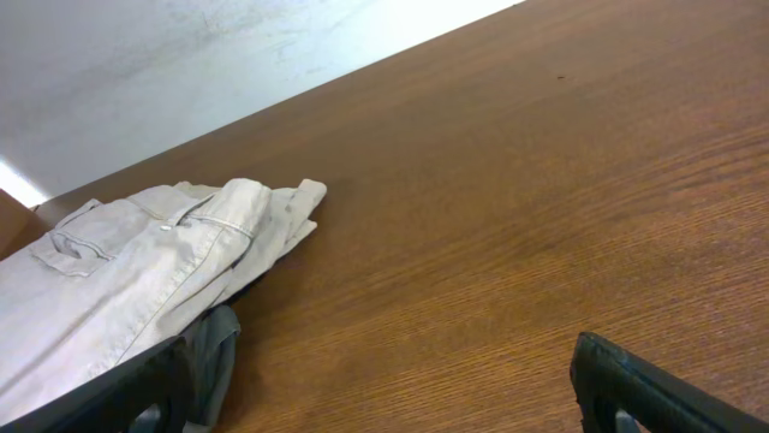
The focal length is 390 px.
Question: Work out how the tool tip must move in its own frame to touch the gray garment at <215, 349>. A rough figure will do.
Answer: left: 12 cm, then down: 13 cm, then forward: 13 cm

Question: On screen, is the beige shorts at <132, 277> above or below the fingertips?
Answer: above

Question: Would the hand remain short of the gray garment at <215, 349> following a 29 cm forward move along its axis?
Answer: no

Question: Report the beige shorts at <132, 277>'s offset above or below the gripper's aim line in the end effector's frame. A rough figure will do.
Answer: down: 7 cm

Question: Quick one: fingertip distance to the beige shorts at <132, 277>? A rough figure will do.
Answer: approx. 22 cm

